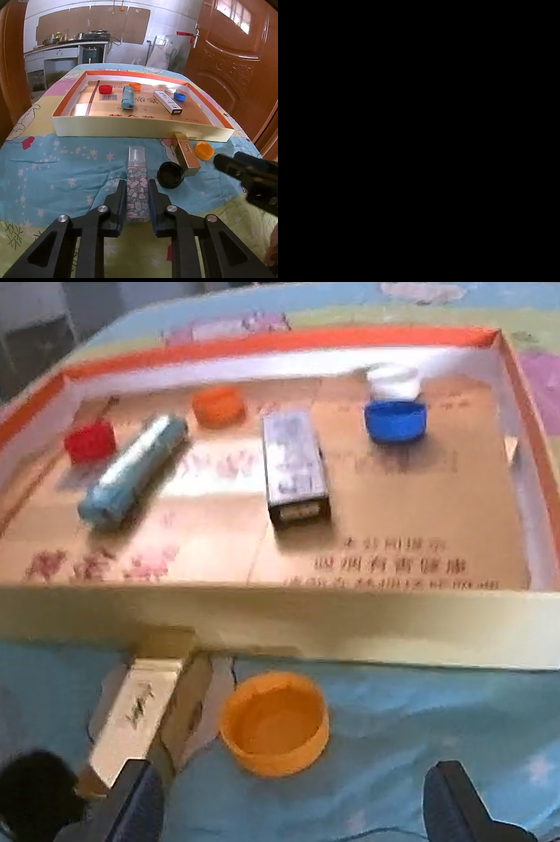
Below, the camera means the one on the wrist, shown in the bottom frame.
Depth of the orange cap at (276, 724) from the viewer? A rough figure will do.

The depth is 16 cm.

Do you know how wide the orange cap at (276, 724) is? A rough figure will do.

Approximately 3 cm.

